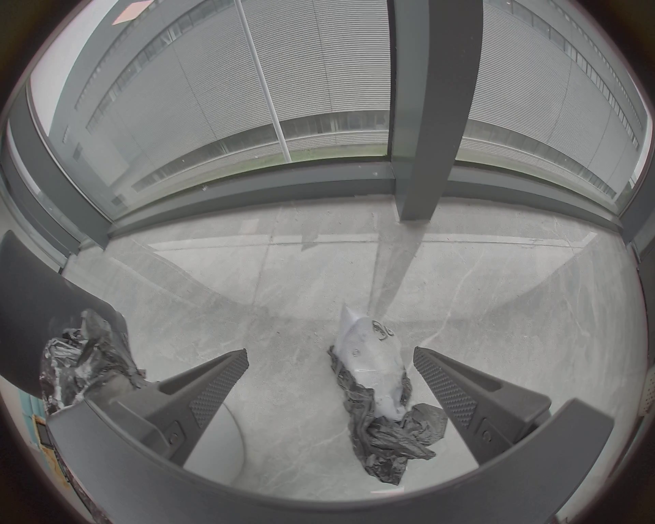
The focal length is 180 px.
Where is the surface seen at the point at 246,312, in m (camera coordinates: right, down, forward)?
(-0.138, 0.087, 0.282)

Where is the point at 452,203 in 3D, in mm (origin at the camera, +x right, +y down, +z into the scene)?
(284, -132, 334)

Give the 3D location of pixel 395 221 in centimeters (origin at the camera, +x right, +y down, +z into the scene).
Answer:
(13.4, -7.8, 32.5)

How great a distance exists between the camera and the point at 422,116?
0.521ft

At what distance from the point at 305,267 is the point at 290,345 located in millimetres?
130

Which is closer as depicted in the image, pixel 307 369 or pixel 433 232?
pixel 307 369

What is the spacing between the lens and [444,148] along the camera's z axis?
18.4 centimetres

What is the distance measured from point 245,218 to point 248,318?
0.240 meters

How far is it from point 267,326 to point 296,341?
55 millimetres

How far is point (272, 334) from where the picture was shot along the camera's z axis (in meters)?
0.259

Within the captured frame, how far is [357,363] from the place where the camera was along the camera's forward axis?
0.161 metres

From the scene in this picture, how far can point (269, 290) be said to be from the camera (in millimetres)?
296

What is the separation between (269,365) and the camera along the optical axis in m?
0.237

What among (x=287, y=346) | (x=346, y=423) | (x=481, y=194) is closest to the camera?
(x=346, y=423)

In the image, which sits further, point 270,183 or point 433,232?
point 270,183

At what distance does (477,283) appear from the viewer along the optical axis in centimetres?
24.3

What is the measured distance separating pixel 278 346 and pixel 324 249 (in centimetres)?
18.1

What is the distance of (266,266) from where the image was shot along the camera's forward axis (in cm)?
32.0

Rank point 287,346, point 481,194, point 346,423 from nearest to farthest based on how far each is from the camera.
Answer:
point 346,423 → point 287,346 → point 481,194

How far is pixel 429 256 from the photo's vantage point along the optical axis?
0.923 feet

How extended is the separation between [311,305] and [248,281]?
0.130m

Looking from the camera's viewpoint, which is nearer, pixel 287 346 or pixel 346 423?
pixel 346 423

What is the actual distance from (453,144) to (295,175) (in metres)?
0.318
